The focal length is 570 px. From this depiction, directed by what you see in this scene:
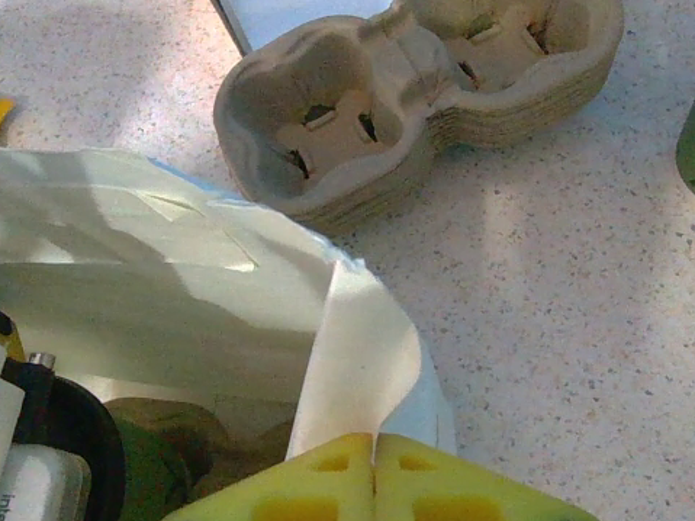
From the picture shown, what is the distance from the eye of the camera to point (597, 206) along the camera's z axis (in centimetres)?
32.4

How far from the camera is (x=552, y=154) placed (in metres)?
0.34

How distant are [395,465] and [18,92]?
19.43 inches

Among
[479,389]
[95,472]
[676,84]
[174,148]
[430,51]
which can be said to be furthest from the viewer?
[174,148]

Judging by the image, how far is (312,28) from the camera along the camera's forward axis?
0.31 m

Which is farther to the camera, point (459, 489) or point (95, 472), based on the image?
point (95, 472)

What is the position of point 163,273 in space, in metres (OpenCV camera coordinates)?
(-0.056, 0.004, 0.174)

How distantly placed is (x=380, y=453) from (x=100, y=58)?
456 millimetres

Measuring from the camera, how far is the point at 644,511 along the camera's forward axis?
27.5 cm

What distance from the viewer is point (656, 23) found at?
348 mm

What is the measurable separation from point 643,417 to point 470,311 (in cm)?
10.4

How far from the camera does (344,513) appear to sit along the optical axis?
67mm

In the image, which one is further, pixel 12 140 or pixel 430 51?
pixel 12 140

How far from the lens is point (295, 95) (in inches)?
12.77

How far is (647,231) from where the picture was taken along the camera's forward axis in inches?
12.31

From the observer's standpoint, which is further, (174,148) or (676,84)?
(174,148)

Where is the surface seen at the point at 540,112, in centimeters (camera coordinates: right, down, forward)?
(9.8, -7.5, 28.3)

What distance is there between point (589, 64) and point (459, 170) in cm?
10.3

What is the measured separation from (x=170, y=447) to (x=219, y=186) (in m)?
0.18

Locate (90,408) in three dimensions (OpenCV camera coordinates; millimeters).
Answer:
(-96, 55, 215)

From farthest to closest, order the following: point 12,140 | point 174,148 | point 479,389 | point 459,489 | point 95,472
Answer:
1. point 12,140
2. point 174,148
3. point 479,389
4. point 95,472
5. point 459,489

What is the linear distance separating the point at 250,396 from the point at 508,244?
0.17 m

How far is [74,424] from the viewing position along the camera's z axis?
213mm
